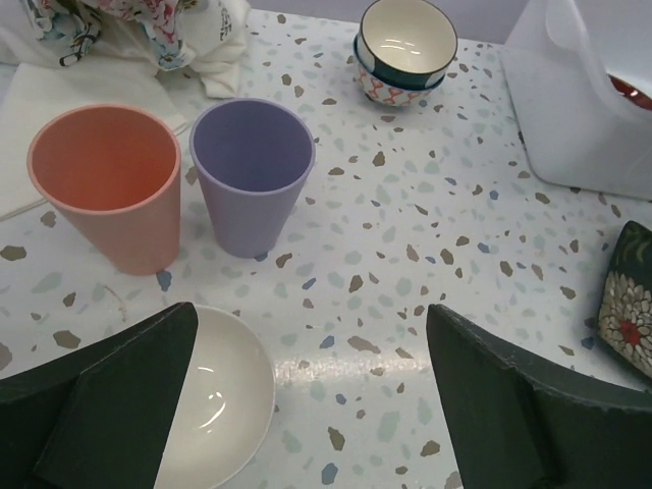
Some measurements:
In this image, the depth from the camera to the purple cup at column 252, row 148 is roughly 32.9 centimetres.
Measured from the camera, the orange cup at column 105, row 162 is 29.4 centimetres away.
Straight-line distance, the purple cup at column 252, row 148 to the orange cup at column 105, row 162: 11.1 centimetres.
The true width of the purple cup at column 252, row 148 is 8.2 centimetres.
